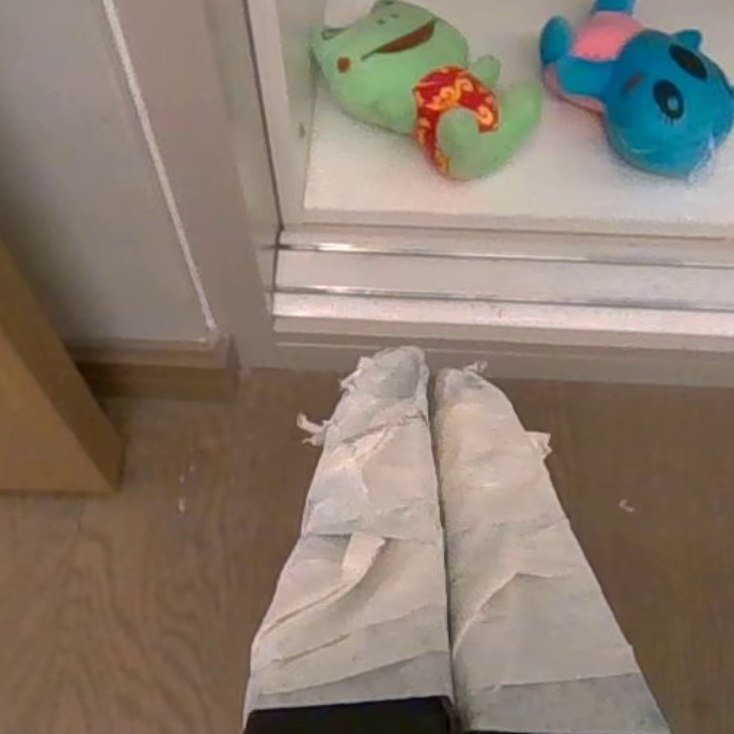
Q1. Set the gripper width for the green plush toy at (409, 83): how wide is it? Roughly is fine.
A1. Approximately 101 millimeters

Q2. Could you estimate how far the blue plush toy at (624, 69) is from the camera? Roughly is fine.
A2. Approximately 738 millimeters

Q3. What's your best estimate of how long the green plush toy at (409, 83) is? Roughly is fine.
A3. Approximately 179 millimeters

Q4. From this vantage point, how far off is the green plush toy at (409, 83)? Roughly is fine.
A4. Approximately 754 millimeters

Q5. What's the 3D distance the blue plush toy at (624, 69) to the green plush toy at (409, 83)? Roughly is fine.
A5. Approximately 167 millimeters

